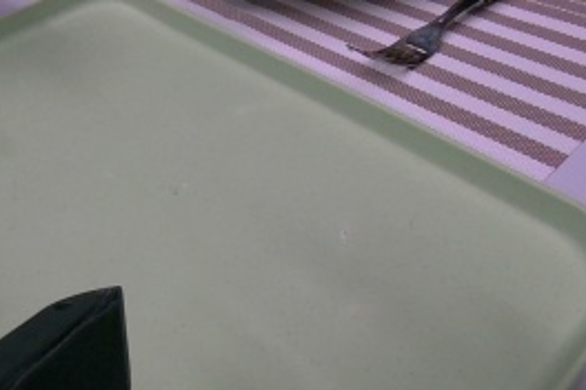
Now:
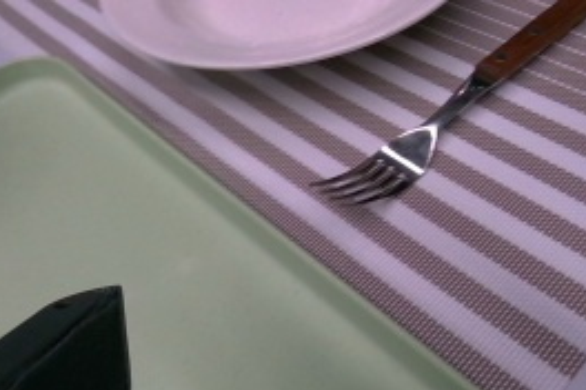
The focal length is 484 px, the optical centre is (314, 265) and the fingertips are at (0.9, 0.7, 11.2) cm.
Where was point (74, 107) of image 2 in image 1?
[136, 20]
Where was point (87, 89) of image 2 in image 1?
[147, 6]
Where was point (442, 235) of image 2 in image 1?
[449, 90]
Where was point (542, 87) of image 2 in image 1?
[524, 5]
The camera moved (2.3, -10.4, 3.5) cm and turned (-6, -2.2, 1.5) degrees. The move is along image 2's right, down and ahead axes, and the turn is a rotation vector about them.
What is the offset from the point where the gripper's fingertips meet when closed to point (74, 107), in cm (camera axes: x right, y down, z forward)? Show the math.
In image 1: (136, 20)
Lens distortion: small
Corrected for the turn = (136, 20) rotated by (6, 2.2, -1.5) degrees = (139, -39)
Shift in y = -39 - 107 = -146 px
Pixels from centre = -39 - 265 = -304 px
Depth = (focal length * move down - pixels from centre * move ahead) / shift = (484 * (-10.4) - (-304) * 3.5) / (-146) = (-5033.6 - (-1064)) / (-146) = -3969.6 / (-146) = 27.2 cm
Right of the camera ~ -13.6 cm
Down from the camera ~ -9.0 cm
From the fingertips = (right, down, depth) - fingertips = (-13.6, -9.0, 27.2) - (0.9, 0.7, 11.2) = (-14.5, -9.7, 16.0) cm
Between the fingers? no
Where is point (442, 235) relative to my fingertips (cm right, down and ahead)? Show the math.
In image 1: (449, 90)
Lens distortion: small
Corrected for the turn = (449, 90) rotated by (6, 2.2, -1.5) degrees = (470, 24)
Shift in y = 24 - 235 = -211 px
Pixels from centre = 24 - 265 = -241 px
Depth = (focal length * move down - pixels from centre * move ahead) / shift = (484 * (-10.4) - (-241) * 3.5) / (-211) = (-5033.6 - (-843.5)) / (-211) = -4190.1 / (-211) = 19.9 cm
Right of the camera = (x - centre x) * depth / focal length = (442 - 314) * 19.9 / 484 = 5.3 cm
Down from the camera = (y - centre y) * depth / focal length = (235 - 265) * 19.9 / 484 = -1.2 cm
From the fingertips = (right, down, depth) - fingertips = (5.3, -1.2, 19.9) - (0.9, 0.7, 11.2) = (4.4, -1.9, 8.7) cm
Between the fingers? no
